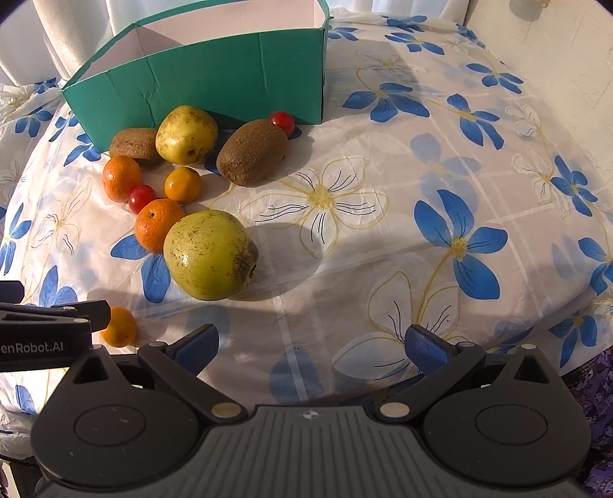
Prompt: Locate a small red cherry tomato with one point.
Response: (283,122)

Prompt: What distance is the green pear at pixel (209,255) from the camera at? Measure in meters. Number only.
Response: 0.155

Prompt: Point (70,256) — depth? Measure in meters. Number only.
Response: 0.210

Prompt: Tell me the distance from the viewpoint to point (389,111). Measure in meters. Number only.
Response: 0.281

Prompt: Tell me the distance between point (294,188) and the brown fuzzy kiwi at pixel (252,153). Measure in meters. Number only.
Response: 0.045

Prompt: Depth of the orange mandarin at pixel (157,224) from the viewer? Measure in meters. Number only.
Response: 0.189

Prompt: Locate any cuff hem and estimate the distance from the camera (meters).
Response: Cuff hem not found.

